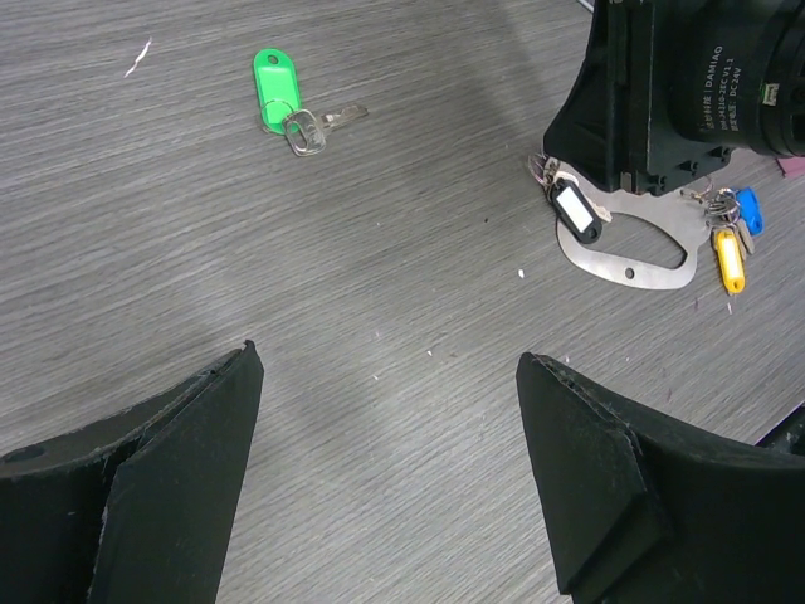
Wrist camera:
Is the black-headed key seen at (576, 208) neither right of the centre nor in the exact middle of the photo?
no
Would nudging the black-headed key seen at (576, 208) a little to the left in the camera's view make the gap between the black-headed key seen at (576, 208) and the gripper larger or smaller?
smaller
